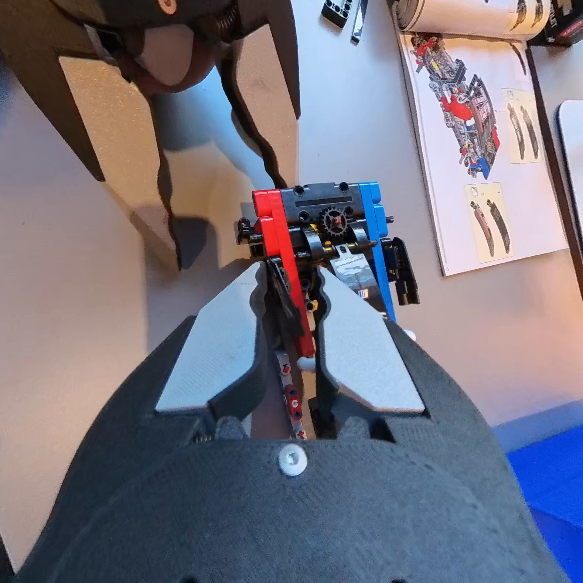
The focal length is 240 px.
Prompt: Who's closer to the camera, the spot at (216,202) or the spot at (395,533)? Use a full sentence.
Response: Checking the spot at (216,202) against the spot at (395,533), the one with less depth is the spot at (395,533).

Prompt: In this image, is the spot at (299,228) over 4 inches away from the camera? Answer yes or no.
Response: yes

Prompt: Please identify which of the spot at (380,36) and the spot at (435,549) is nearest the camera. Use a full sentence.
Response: Checking the spot at (380,36) against the spot at (435,549), the one with less depth is the spot at (435,549).

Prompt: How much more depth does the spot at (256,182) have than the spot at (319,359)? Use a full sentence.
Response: Along the optical axis, the spot at (256,182) is offset behind the spot at (319,359) by 4.5 inches.

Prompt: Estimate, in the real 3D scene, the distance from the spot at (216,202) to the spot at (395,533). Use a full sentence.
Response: The real-world distance between the spot at (216,202) and the spot at (395,533) is approximately 7.5 inches.

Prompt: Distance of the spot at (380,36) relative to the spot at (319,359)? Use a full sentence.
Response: distance from the spot at (319,359) to the spot at (380,36) is roughly 12.6 inches

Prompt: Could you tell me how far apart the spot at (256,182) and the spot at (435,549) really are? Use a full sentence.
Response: Taking depth into account, the spot at (256,182) and the spot at (435,549) are 8.1 inches apart.

